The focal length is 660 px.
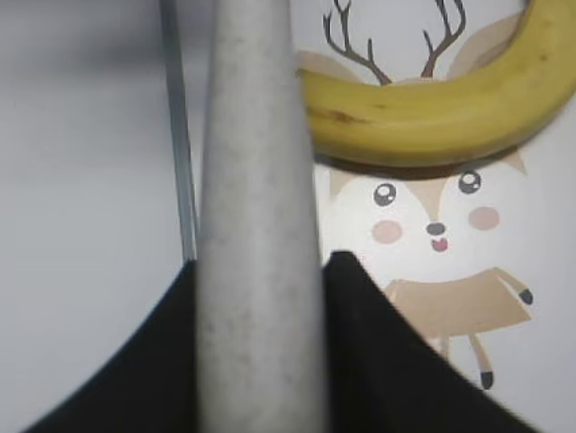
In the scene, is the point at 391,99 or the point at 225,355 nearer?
the point at 225,355

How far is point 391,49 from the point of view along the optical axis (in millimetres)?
319

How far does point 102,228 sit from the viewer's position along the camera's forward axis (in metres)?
0.31

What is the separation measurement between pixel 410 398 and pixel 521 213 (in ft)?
0.79

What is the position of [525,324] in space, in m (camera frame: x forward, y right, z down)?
(0.287, 0.100, 0.045)

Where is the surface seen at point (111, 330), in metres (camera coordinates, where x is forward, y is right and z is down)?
(0.301, -0.079, 0.051)

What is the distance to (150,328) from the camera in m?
0.09

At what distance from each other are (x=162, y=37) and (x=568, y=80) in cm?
19.2

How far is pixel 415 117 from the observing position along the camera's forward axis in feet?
0.92

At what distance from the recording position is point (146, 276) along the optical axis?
30.6 cm

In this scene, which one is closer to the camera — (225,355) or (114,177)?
(225,355)

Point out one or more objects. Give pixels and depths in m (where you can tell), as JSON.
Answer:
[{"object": "banana", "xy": [452, 99], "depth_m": 0.282}, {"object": "pale speckled handle", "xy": [248, 112]}]

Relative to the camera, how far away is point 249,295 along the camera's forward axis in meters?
0.09

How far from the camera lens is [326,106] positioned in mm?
287

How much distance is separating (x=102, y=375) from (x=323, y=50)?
0.26 m

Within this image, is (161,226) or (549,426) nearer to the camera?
(549,426)

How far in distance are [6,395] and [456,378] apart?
26.7cm

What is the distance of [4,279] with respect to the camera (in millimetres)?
310
